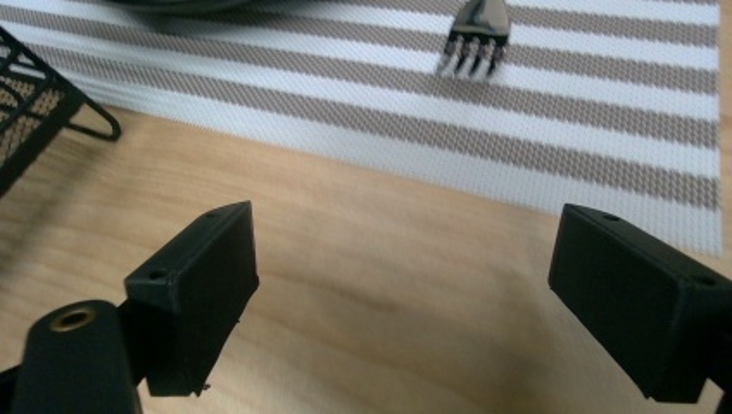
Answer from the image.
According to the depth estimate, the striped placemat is 5.3 inches from the camera.
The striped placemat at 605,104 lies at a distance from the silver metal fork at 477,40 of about 2.2 inches.
